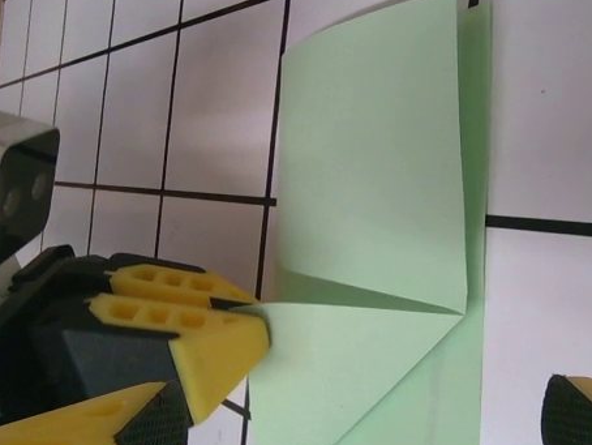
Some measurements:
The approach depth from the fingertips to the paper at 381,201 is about 4in.
